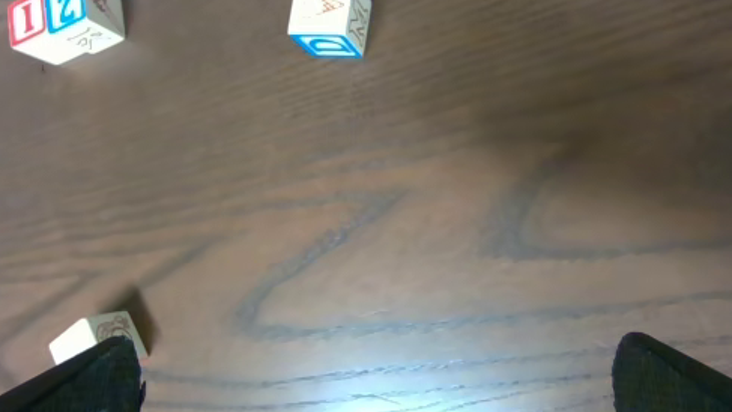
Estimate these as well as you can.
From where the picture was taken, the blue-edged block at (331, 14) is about 9 inches away.
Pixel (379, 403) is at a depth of 9 inches.
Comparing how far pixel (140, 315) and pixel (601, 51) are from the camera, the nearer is pixel (601, 51).
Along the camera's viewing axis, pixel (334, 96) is 10 inches out.
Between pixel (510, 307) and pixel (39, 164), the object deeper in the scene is pixel (39, 164).
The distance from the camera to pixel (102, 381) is 3 inches.
